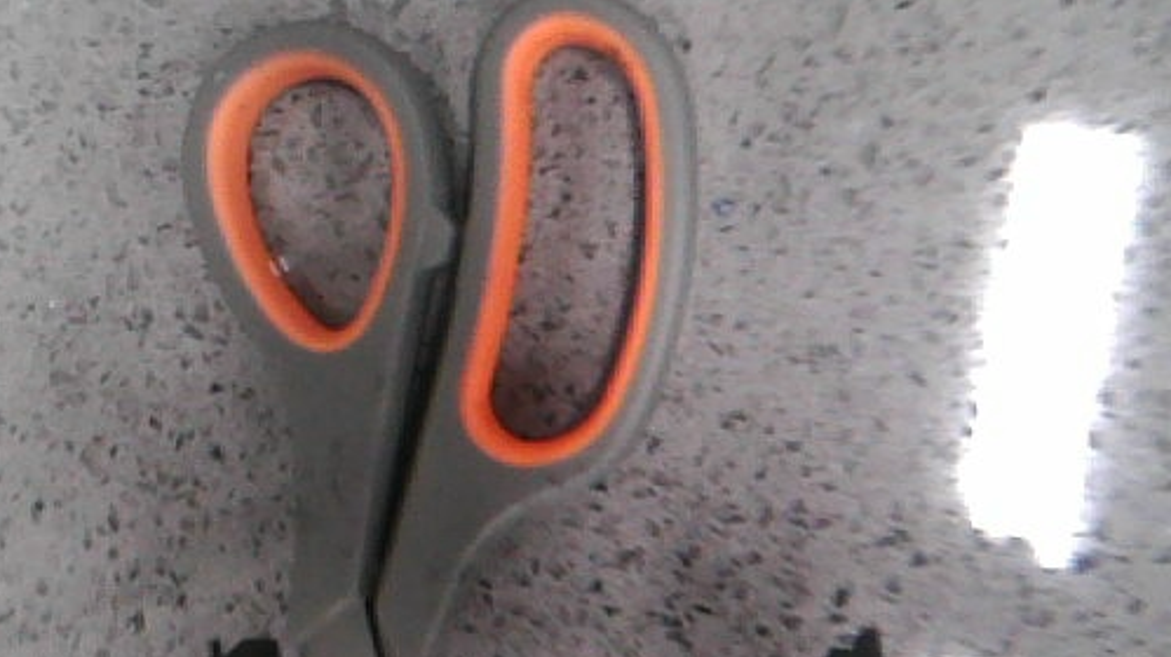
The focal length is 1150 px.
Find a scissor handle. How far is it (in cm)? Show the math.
Pixel: (475, 470)
Edges: (446, 330), (662, 371)
Size in pixels = √((662 − 446)² + (371 − 330)²) = 220 px
True size ≈ 3.3 cm
Distance = focal length × true size ÷ size in pixels = 1150 × 3.3 ÷ 220 = 17.2 cm
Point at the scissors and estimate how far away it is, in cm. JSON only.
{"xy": [414, 468], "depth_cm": 17.5}
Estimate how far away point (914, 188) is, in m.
0.170
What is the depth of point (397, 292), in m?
0.172
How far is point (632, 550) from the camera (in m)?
0.181
